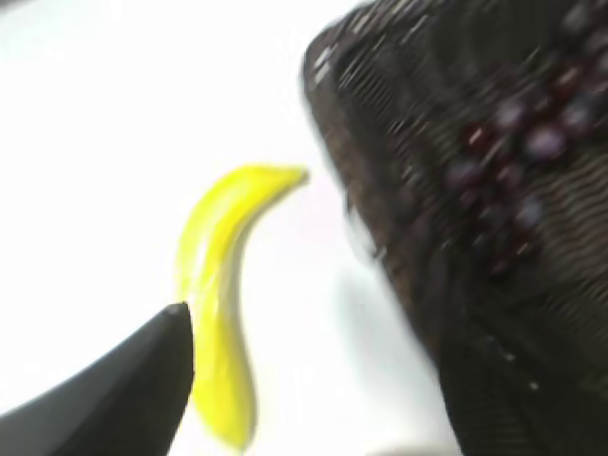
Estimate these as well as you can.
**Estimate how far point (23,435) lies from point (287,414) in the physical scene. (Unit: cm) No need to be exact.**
My estimate is 26 cm.

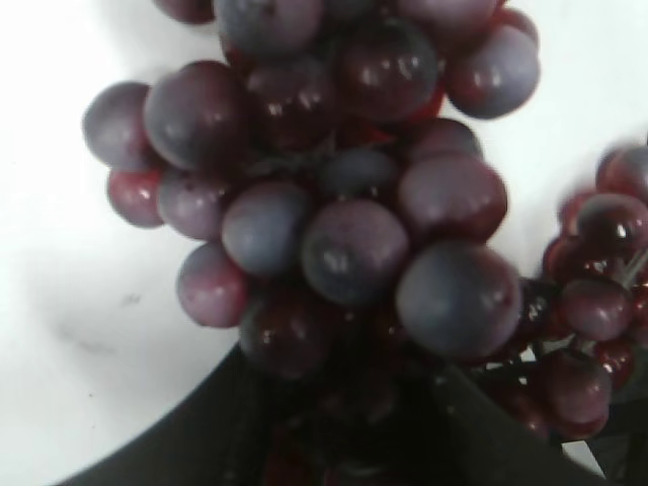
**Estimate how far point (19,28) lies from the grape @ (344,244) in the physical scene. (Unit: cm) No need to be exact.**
My estimate is 9 cm.

